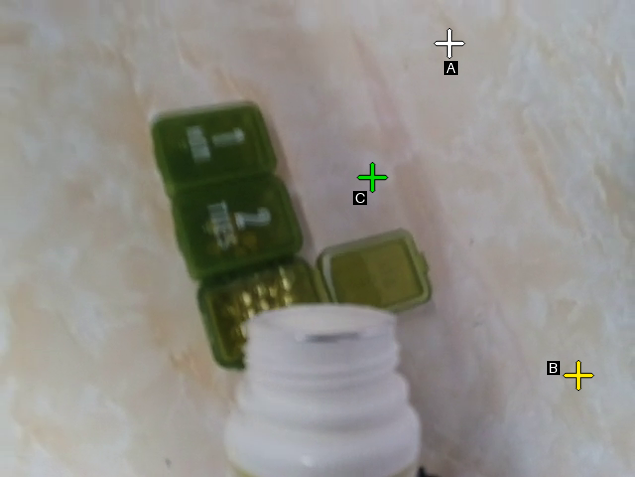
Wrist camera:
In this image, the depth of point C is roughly 216 mm.
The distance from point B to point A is 183 mm.
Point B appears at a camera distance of 224 mm.
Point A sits 257 mm from the camera.
